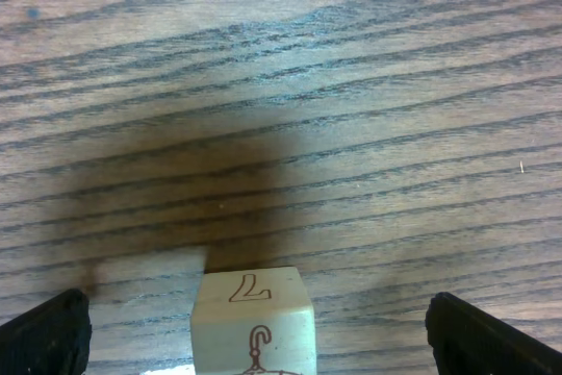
[request] How far apart are the fingertips and the cube in inches?
[reply] 0.6 inches
